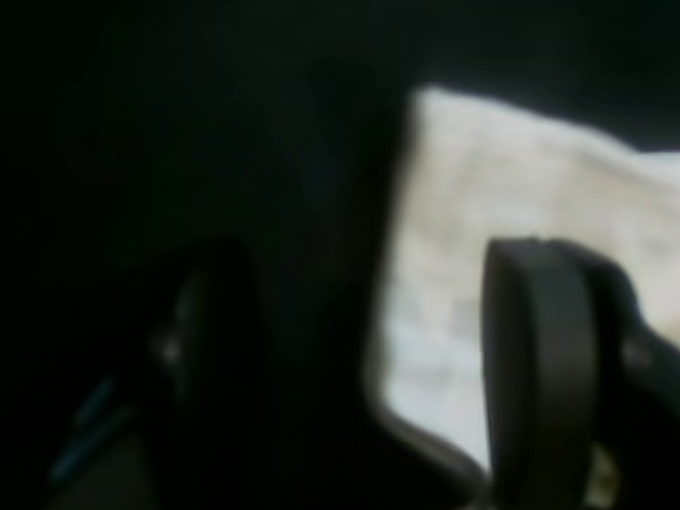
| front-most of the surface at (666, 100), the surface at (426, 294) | The surface at (426, 294) |
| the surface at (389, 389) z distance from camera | 131 millimetres |
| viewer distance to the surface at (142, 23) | 138 millimetres |
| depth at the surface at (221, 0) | 142 millimetres |
